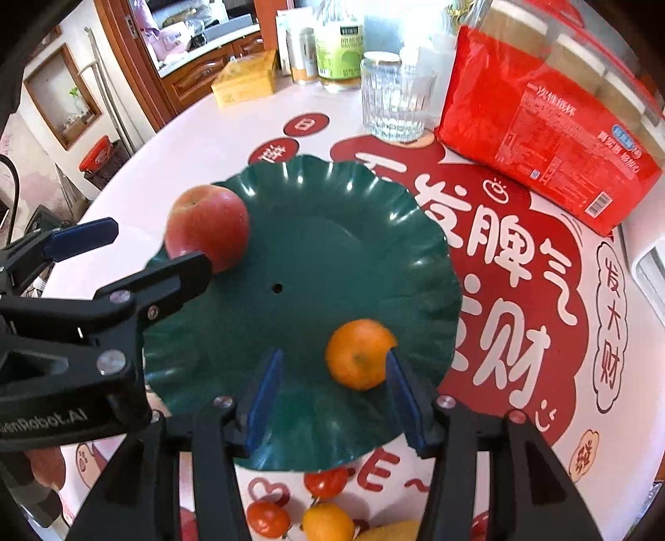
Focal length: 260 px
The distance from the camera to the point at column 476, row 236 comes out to 19.7cm.
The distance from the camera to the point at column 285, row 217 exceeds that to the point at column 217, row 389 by 5.1cm.
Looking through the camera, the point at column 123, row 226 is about 23.5cm away.
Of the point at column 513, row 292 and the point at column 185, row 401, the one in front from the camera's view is the point at column 185, row 401.
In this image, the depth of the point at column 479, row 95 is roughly 15.7cm.
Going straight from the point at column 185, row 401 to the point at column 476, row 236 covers 26.5cm.
